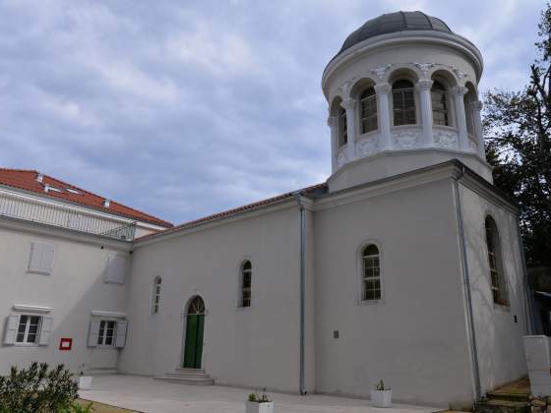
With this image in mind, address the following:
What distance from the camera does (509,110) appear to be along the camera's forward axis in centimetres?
1865

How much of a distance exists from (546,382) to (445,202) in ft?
14.4

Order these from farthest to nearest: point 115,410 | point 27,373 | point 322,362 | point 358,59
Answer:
point 358,59, point 322,362, point 115,410, point 27,373

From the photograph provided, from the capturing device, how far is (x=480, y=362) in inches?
404

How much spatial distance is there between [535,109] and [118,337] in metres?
18.6

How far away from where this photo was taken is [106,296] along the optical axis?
19.1 m

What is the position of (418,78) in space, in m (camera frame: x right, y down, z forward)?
(4.39, -3.93, 14.06)

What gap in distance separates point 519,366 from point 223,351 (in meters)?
8.48

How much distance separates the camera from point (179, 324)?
16.7m

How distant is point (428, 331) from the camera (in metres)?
10.7

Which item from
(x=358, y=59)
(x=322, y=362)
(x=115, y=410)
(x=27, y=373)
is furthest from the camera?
(x=358, y=59)

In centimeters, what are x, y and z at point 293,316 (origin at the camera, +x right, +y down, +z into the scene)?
(52, 309, 1300)

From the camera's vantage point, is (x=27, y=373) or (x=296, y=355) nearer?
(x=27, y=373)

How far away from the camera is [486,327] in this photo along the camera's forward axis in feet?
36.0

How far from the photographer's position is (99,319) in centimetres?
1853

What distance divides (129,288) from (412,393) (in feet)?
43.4

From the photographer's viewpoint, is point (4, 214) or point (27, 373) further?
point (4, 214)

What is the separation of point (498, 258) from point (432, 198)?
322 centimetres

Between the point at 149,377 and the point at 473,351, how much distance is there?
463 inches

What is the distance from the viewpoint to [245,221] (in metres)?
15.5

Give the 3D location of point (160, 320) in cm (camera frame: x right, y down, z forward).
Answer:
(-435, 432, 1761)

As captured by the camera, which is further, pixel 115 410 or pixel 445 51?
pixel 445 51

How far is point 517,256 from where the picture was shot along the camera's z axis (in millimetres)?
13922
